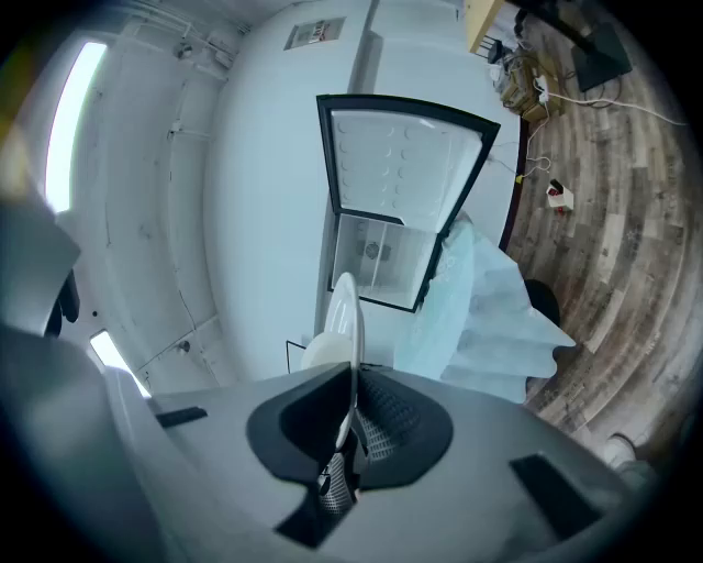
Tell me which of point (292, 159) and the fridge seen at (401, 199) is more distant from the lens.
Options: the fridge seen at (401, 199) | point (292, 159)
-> point (292, 159)
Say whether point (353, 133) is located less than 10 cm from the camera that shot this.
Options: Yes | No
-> No
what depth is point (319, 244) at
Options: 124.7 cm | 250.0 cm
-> 124.7 cm
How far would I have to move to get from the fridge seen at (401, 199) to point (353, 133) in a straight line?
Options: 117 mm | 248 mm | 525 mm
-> 248 mm
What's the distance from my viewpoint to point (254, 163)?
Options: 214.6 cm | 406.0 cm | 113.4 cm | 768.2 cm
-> 113.4 cm
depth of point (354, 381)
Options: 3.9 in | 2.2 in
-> 3.9 in
